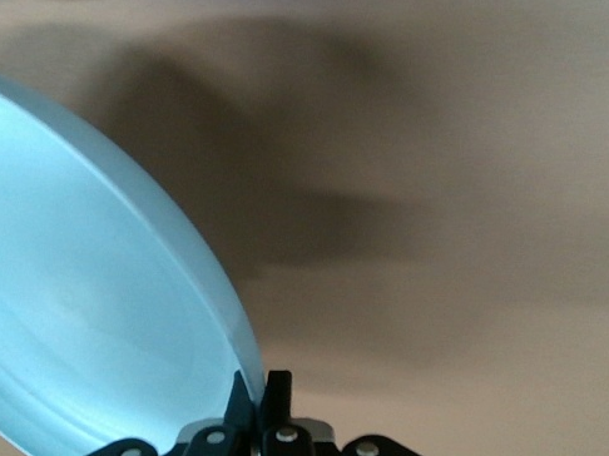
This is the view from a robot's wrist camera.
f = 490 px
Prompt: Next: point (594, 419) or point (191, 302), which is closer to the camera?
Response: Point (191, 302).

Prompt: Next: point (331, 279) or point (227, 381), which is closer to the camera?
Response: Point (227, 381).

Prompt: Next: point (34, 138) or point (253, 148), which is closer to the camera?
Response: Point (34, 138).

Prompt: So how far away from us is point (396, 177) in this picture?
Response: I'd estimate 19.6 cm.

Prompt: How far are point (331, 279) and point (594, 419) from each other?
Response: The distance is about 14.1 cm.

